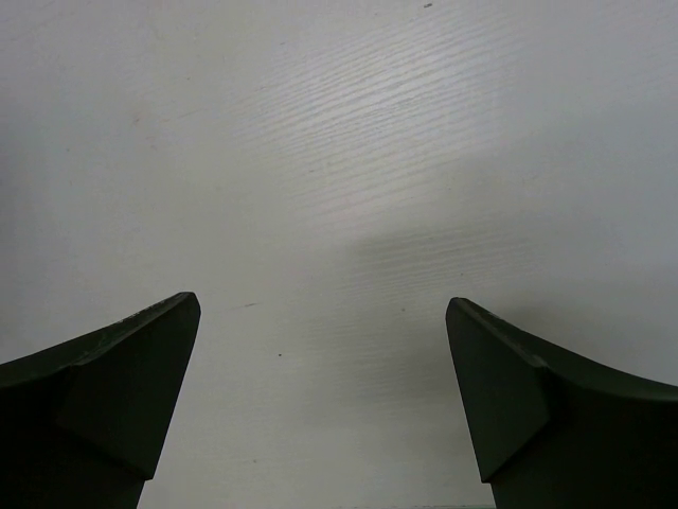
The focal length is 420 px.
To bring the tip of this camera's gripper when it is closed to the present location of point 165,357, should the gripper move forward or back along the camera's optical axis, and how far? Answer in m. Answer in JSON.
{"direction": "back", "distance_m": 0.025}

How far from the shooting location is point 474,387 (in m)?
0.120

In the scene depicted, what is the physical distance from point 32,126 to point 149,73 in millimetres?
115

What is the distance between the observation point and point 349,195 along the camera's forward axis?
25.2cm

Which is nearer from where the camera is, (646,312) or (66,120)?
(646,312)

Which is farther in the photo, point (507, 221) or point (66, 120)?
point (66, 120)

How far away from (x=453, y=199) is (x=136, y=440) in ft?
0.631

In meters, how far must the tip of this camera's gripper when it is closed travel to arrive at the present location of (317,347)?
0.132

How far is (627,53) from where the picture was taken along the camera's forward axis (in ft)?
0.660

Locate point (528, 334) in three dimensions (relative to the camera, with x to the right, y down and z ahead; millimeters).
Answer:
(48, 19, 105)

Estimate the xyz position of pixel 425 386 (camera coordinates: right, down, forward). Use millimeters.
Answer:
(54, 78, 258)

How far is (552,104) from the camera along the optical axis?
21.4 centimetres

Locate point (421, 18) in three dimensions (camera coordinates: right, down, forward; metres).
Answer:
(0.045, -0.132, 0.225)

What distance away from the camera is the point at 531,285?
9.09 inches

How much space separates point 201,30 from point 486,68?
6.98 inches

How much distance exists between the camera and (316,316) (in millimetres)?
271

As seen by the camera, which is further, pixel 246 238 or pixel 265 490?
pixel 265 490

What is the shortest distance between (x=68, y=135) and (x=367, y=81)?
0.227 metres

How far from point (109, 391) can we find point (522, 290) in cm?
20.9

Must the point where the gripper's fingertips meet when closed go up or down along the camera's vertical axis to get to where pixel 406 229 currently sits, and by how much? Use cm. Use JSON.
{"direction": "up", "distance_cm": 3.5}

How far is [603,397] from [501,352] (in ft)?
0.123

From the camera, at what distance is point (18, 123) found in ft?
1.036

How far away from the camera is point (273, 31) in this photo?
24.9 centimetres

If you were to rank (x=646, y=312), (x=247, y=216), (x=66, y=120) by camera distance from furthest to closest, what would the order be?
(x=66, y=120)
(x=247, y=216)
(x=646, y=312)

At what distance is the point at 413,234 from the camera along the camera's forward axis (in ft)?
0.803

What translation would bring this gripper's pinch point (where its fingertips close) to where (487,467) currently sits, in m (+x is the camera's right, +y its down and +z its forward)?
(0.046, 0.038, -0.040)

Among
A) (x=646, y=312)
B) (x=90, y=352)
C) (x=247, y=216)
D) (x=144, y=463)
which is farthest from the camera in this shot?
(x=247, y=216)
